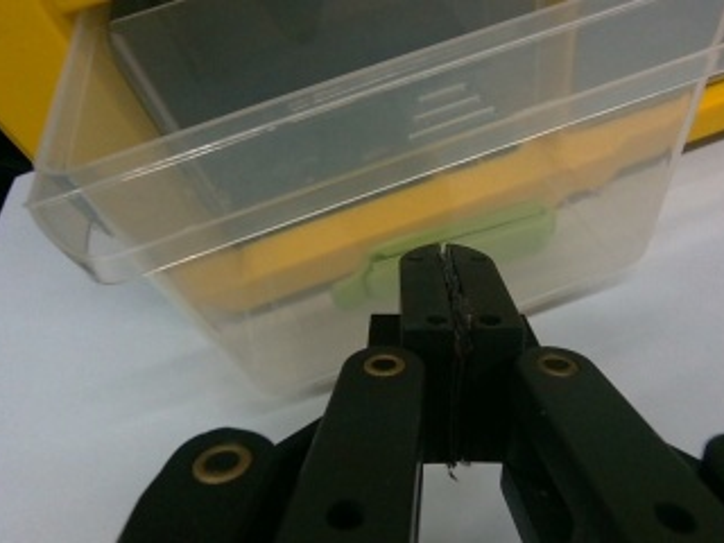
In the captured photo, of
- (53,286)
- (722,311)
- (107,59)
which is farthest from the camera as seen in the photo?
(53,286)

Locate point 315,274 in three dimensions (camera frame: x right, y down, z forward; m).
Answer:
(-0.011, 0.001, 0.121)

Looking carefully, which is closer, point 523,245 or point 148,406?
point 523,245

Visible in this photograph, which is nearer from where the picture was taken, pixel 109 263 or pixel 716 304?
pixel 109 263

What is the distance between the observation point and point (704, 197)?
169 millimetres

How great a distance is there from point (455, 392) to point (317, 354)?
0.064 m

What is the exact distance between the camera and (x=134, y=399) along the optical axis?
17.3 cm

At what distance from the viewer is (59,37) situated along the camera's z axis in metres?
0.103

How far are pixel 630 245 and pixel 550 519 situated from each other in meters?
0.112

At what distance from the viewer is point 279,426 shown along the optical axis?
0.502 ft

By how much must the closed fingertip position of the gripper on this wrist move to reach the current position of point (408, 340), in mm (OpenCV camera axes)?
(-10, 3, -33)

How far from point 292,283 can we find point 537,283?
3.06 inches

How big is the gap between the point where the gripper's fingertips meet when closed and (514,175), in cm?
3.6

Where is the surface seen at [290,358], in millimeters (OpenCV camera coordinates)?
(-19, 24, 136)

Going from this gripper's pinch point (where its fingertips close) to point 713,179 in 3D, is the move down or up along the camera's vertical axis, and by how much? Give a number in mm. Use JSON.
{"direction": "up", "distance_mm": 42}

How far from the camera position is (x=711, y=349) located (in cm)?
13.6

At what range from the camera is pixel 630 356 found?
0.141m

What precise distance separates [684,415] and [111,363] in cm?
18.8

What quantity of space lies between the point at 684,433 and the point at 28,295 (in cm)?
24.8

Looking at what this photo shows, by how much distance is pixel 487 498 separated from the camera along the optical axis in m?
0.127

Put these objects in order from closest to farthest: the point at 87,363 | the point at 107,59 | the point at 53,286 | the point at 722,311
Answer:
the point at 107,59 < the point at 722,311 < the point at 87,363 < the point at 53,286

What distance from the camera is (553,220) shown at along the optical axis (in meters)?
0.130

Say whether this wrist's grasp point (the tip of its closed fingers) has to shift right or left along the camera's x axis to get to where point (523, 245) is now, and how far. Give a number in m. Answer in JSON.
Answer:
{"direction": "right", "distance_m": 0.026}

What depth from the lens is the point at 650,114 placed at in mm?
110

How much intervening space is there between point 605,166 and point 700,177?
8.6 cm

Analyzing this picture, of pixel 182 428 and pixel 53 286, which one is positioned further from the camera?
pixel 53 286

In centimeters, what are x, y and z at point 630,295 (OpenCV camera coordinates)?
(8.7, 0.8, 15.3)
